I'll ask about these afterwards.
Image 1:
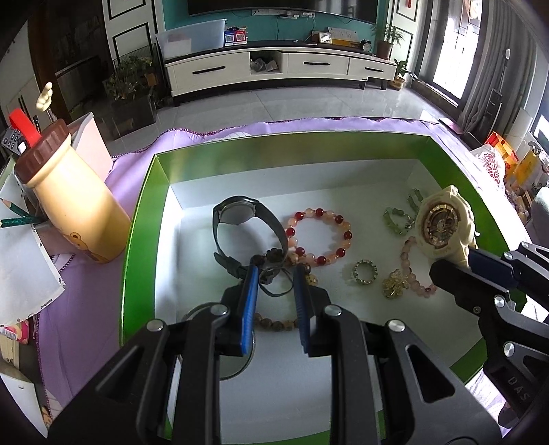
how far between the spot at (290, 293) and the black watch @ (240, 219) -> 7.7 cm
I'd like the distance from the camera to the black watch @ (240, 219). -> 18.4 cm
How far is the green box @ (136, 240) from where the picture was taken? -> 10.6 cm
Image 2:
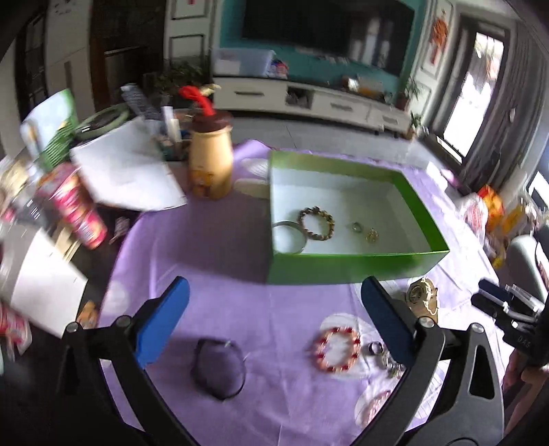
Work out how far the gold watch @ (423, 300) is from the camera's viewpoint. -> 22.4 cm
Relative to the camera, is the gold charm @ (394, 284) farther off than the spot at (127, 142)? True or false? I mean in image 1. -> false
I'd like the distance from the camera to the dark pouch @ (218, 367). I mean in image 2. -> 17.6 cm
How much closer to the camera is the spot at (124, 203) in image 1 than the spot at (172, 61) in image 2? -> 113.7 cm
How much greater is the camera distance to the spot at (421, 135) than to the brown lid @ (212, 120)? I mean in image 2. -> 195.0 cm
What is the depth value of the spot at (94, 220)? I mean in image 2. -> 22.9 cm
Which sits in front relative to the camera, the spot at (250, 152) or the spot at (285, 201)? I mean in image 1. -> the spot at (250, 152)
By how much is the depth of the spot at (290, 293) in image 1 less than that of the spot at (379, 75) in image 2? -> 150.6 cm
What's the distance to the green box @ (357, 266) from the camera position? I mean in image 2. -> 23.4 cm
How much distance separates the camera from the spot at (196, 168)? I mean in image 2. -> 30.5 cm
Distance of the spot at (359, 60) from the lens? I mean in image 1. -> 134.0 cm
